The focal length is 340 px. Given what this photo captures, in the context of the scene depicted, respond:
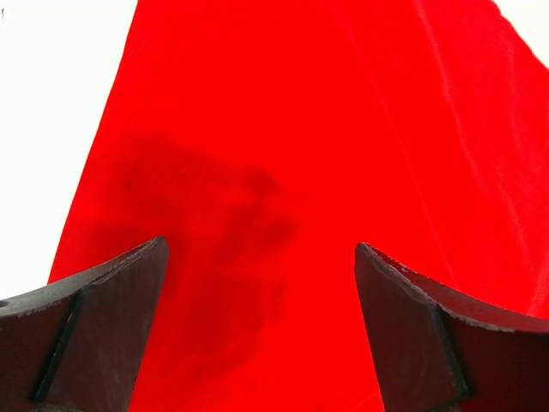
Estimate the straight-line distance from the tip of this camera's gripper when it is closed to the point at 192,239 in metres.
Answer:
0.057

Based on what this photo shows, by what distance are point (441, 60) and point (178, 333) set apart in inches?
10.94

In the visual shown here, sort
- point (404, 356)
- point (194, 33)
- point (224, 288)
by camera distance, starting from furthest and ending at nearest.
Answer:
point (224, 288) → point (194, 33) → point (404, 356)

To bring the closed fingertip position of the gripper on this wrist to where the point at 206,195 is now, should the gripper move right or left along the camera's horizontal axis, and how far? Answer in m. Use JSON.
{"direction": "left", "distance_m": 0.032}

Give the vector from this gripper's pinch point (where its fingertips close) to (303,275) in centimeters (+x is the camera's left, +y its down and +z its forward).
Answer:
(-2.6, 2.8, 8.0)

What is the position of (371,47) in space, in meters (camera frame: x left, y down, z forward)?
(-0.069, -0.112, 0.232)

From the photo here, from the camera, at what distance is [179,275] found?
190 millimetres

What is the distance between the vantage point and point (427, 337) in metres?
0.079

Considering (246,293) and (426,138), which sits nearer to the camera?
(246,293)

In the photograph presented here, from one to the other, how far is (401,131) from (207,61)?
153 mm

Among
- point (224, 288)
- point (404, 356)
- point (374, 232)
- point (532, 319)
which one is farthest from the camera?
point (374, 232)

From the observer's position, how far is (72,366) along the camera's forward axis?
81 mm

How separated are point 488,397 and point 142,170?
0.548 ft

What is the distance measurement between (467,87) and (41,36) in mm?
305

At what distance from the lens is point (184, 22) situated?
0.177 meters

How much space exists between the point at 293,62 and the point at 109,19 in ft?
0.342

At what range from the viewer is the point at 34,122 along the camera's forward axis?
0.505 ft

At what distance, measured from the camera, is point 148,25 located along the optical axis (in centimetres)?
16.9

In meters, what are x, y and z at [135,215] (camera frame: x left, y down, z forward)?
(0.073, 0.004, 0.177)

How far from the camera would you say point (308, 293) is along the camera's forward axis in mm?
235

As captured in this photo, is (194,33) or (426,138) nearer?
(194,33)

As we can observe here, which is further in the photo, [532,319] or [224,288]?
[224,288]

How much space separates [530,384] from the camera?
5.2cm

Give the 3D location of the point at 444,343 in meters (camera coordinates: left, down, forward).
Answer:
(-0.036, 0.029, 0.070)

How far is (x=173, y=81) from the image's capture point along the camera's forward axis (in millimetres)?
179

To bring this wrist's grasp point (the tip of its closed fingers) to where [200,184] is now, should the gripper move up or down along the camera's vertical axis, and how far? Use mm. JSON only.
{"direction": "up", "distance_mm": 31}

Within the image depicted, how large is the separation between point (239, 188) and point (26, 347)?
0.141 meters
